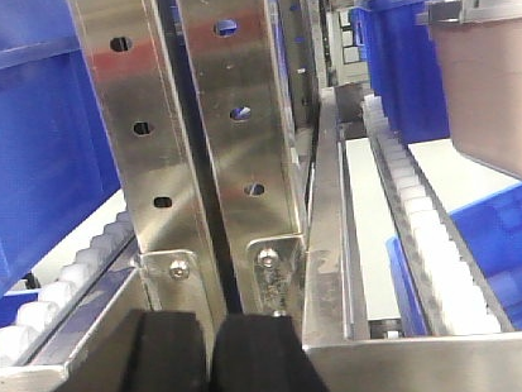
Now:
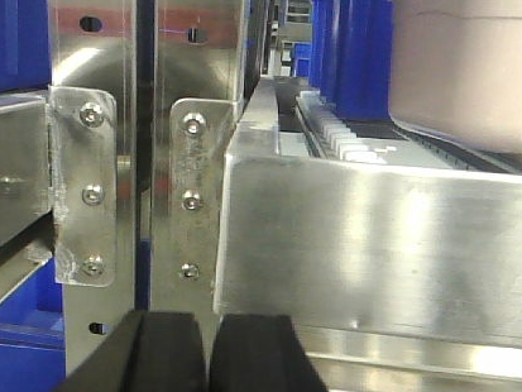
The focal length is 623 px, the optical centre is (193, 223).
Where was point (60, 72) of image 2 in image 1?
[143, 238]
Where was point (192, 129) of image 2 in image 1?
[268, 263]
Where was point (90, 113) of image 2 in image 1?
[178, 270]
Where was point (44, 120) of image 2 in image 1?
[141, 282]
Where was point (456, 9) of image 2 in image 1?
[496, 64]
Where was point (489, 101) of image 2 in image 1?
out of view
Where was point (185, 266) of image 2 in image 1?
hidden
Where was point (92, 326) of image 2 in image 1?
out of view
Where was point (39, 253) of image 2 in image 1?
out of view
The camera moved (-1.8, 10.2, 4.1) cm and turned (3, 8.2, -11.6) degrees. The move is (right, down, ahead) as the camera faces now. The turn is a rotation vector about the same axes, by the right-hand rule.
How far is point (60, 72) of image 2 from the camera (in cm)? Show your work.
Same point in image 1: (143, 238)
Lens distortion: small
Without the rotation = (143, 238) rotated by (-3, -8.2, 11.6) degrees = (47, 251)
Disparity in y = 251 - 72 = 179 px
Pixels from centre = 251 - 223 = 28 px
Depth = (focal length * move down - pixels from centre * move ahead) / disparity = (623 * 10.2 - 28 * 4.1) / 179 = (6354.6 - 114.8) / 179 = 6239.8 / 179 = 34.9 cm
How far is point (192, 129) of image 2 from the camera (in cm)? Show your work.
Same point in image 1: (268, 263)
Lens distortion: small
Without the rotation = (268, 263) rotated by (-3, -8.2, 11.6) degrees = (166, 301)
Disparity in y = 301 - 129 = 172 px
Pixels from centre = 301 - 223 = 78 px
Depth = (focal length * move down - pixels from centre * move ahead) / disparity = (623 * 10.2 - 78 * 4.1) / 172 = (6354.6 - 319.8) / 172 = 6034.8 / 172 = 35.1 cm
